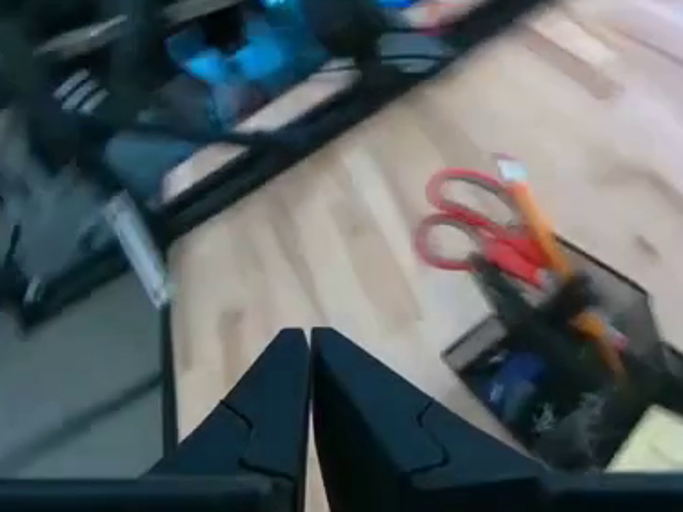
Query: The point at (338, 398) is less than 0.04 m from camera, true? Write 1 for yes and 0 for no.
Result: 0
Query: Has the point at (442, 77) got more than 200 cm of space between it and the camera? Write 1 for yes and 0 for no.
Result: 0
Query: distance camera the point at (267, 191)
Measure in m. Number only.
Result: 0.766
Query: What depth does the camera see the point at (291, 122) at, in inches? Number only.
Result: 31.1
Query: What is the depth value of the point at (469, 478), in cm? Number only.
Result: 6.0
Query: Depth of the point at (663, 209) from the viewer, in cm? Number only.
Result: 49.2
